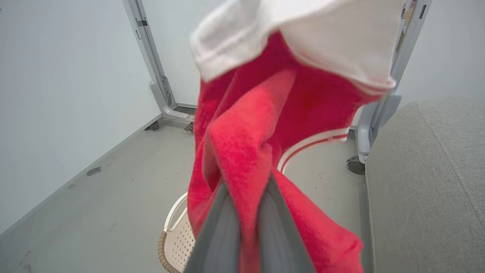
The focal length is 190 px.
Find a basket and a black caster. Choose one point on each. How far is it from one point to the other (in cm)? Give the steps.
Basket: at (177, 240), depth ~ 42.6 cm
Black caster: at (356, 167), depth ~ 64.9 cm
Offset across the image ~ 56.9 cm
Depth offset = 64.9 - 42.6 = 22.3 cm
Distance = sqrt(offset across the image**2 + depth offset**2) = sqrt(56.9**2 + 22.3**2) = 61.1 cm
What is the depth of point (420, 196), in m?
0.267
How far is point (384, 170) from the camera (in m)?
0.395
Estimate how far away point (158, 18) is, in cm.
80.0
